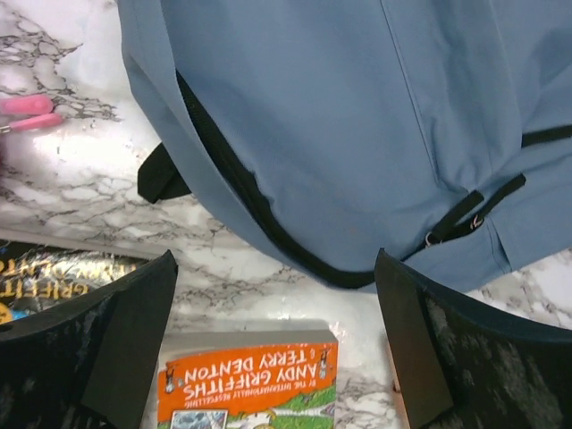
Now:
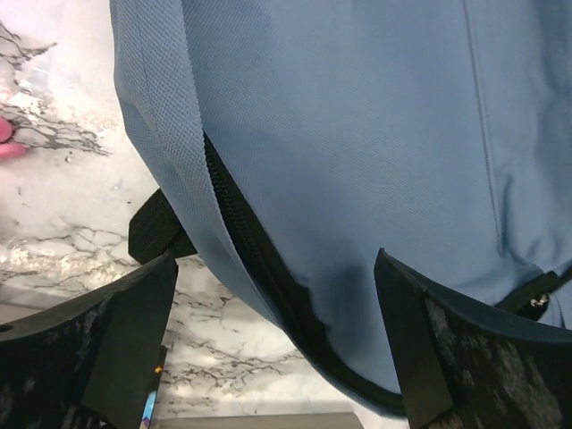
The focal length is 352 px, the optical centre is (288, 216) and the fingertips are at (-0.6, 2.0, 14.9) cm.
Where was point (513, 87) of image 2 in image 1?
[420, 47]
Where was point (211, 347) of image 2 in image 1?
[205, 271]
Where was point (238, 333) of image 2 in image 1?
[226, 259]
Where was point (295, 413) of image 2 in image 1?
[278, 330]
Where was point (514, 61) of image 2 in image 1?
[417, 27]
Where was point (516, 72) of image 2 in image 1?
[420, 35]
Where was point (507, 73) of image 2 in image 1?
[414, 37]
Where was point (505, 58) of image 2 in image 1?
[411, 26]
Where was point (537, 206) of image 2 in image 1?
[456, 138]
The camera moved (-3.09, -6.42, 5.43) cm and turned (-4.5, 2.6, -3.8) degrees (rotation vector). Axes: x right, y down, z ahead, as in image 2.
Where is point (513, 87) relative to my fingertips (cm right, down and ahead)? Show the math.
Same point in image 1: (420, 47)
Lens distortion: small
With the camera's turn undone = (420, 47) rotated by (4.5, -2.6, 3.8) degrees = (419, 24)
Parallax in x = 419 − 513 = -94 px
Pixels from centre = 419 − 288 = 131 px
Depth = (focal length × move right − pixels from centre × move ahead) ÷ parallax = (352 × (-3.09) − 131 × 5.43) ÷ (-94) = (-1087.68 − 711.33) ÷ (-94) = -1799.01 ÷ (-94) = 19.1 cm
Right of the camera ≈ 12.4 cm
Down from the camera ≈ -7.1 cm
Offset = (right, down, depth) − fingertips = (12.4, -7.1, 19.1) − (-0.6, 2.0, 14.9) = (13.0, -9.1, 4.2) cm
Between the fingers? no
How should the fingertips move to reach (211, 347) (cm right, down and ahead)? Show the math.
Same point in image 1: (205, 271)
Lens distortion: small
With the camera's turn undone = (205, 271) rotated by (4.5, -2.6, 3.8) degrees = (186, 237)
Parallax in y = 237 − 347 = -110 px
Pixels from centre = 237 − 216 = 21 px
Depth = (focal length × move down − pixels from centre × move ahead) ÷ parallax = (352 × (-6.42) − 21 × 5.43) ÷ (-110) = (-2259.84 − 114.03) ÷ (-110) = -2373.87 ÷ (-110) = 21.6 cm
Right of the camera = (x − centre x) × depth ÷ focal length = (211 − 288) × 21.6 ÷ 352 = -4.7 cm
Down from the camera = (y − centre y) × depth ÷ focal length = (347 − 216) × 21.6 ÷ 352 = 8.0 cm
Offset = (right, down, depth) − fingertips = (-4.7, 8.0, 21.6) − (-0.6, 2.0, 14.9) = (-4.1, 6.0, 6.7) cm
Between the fingers? no
